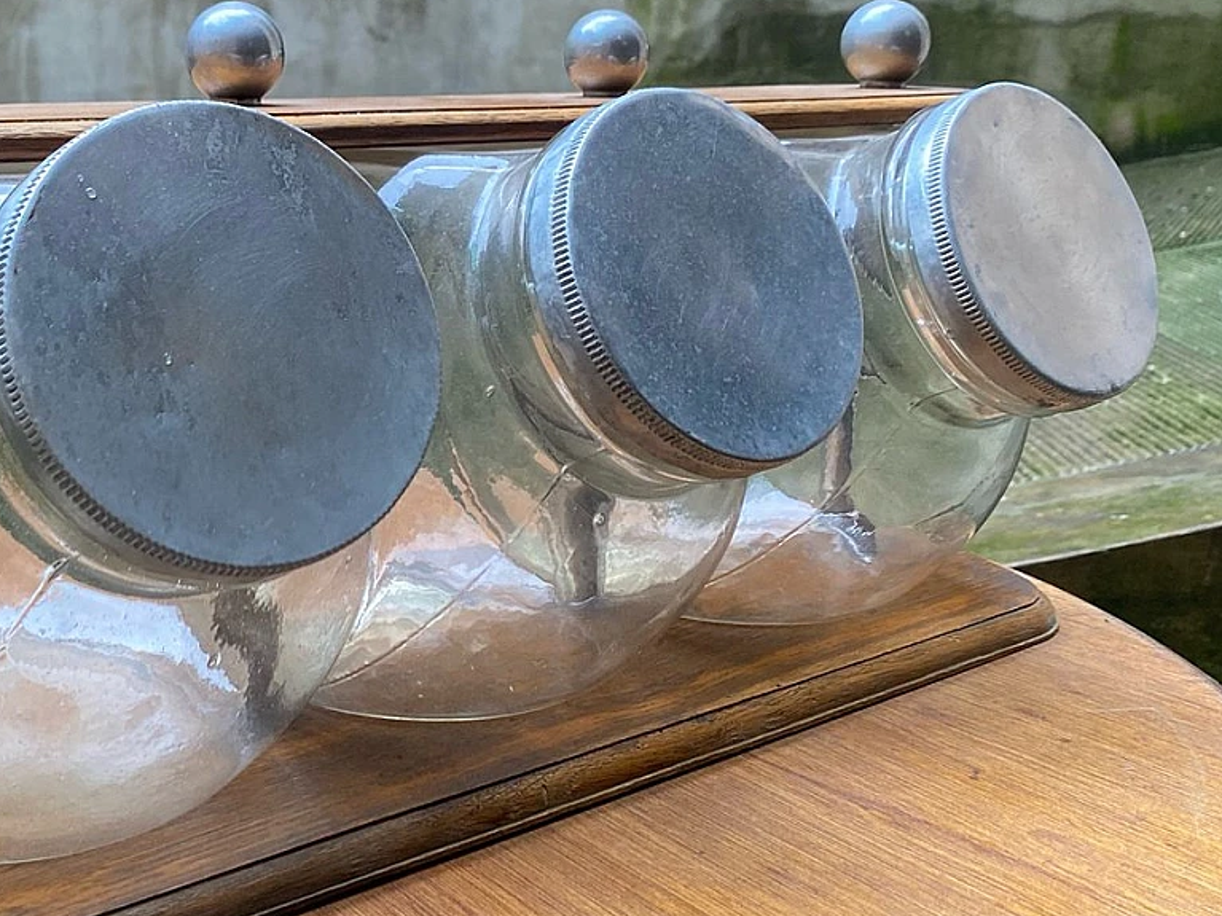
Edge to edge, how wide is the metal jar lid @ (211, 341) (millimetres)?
~106 mm
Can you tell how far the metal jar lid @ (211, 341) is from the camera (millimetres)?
~480 mm
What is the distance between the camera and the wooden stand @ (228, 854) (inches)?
~21.5 in
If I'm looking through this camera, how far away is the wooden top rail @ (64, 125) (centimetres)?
~54.7 cm
